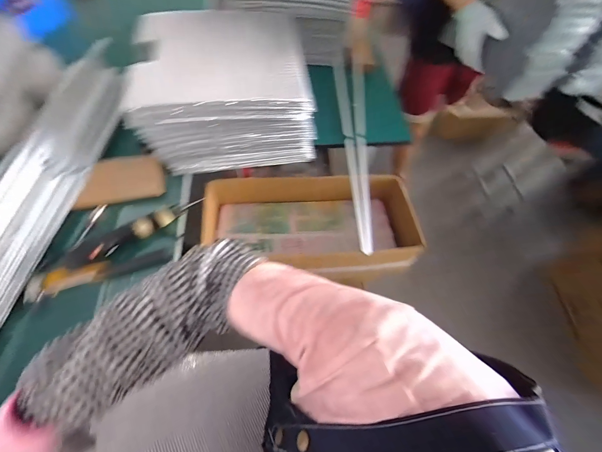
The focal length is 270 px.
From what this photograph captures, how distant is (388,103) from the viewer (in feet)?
2.778

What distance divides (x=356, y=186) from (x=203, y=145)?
0.369m

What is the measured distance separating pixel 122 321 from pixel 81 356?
4.2cm

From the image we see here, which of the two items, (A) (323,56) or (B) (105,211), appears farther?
(A) (323,56)

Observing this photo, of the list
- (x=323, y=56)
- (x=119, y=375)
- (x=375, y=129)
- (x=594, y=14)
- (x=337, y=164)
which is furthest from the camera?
(x=337, y=164)

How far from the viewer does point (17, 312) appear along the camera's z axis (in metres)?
0.476

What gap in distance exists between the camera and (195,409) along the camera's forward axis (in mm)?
459

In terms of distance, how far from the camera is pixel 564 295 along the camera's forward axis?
92.6 centimetres

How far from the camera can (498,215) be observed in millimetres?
1089

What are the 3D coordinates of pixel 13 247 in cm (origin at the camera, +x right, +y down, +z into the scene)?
(-52.7, 4.0, 49.2)

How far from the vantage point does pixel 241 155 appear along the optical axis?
63.5 centimetres

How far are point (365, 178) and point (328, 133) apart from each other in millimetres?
162

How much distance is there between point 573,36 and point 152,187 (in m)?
1.060

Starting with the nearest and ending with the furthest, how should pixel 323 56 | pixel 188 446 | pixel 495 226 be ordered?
1. pixel 188 446
2. pixel 323 56
3. pixel 495 226

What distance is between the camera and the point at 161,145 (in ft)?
1.840

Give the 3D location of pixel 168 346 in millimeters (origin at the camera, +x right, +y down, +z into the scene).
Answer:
(-147, 133, 297)

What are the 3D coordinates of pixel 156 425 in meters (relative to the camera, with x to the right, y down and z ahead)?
(-0.226, 0.311, 0.418)

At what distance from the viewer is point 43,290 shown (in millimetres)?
488

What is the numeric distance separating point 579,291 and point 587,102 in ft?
1.960

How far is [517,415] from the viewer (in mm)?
173

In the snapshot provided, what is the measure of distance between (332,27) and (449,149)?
784 millimetres

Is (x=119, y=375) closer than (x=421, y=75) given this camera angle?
Yes
